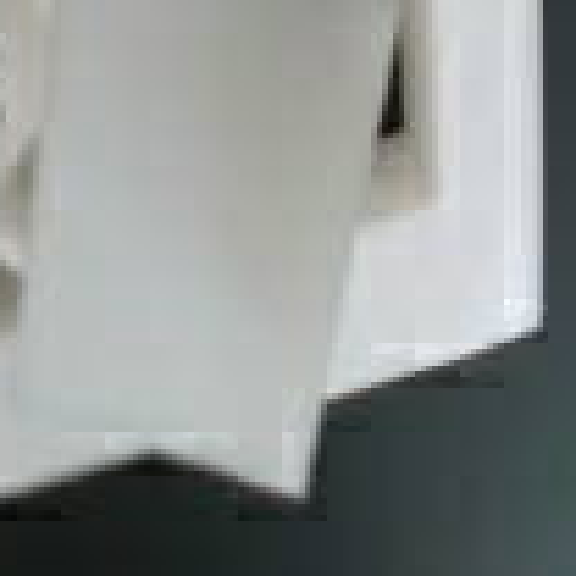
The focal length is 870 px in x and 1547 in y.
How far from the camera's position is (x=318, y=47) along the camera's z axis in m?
0.092

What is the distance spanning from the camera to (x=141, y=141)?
0.091m

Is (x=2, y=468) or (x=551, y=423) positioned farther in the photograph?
(x=551, y=423)

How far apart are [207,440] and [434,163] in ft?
0.280

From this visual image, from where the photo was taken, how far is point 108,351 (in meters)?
0.096

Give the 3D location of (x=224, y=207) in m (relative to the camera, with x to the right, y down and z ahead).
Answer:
(-0.007, -0.005, 0.094)

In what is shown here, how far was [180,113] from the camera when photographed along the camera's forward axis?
0.091 meters

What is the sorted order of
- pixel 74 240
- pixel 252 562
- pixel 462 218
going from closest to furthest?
pixel 74 240 → pixel 462 218 → pixel 252 562

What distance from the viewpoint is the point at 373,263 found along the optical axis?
0.577 ft

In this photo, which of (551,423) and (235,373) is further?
(551,423)

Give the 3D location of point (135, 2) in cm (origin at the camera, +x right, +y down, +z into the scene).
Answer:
(-1.5, -1.6, 8.8)

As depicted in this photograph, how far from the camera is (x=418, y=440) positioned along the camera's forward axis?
220 millimetres

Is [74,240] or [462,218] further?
[462,218]

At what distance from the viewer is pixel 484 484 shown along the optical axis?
0.737ft

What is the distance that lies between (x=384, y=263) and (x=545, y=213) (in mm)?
54

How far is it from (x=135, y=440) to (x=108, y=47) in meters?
0.026

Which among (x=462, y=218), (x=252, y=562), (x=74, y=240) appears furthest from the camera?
(x=252, y=562)

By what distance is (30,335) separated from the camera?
0.308 ft

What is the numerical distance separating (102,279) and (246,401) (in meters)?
0.018

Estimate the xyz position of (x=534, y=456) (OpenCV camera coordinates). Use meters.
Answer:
(0.061, 0.024, 0.225)

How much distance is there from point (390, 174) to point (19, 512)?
0.334ft

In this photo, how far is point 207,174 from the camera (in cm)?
9.3
